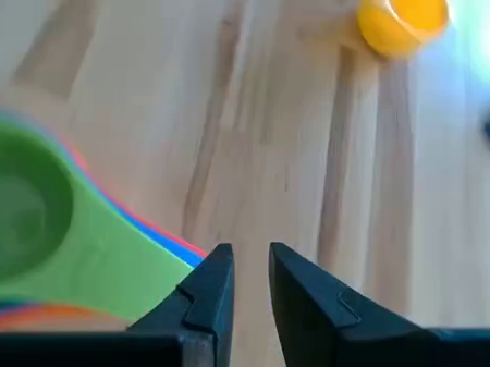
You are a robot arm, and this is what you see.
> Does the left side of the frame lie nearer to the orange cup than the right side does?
no
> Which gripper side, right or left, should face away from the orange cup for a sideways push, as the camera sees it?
left
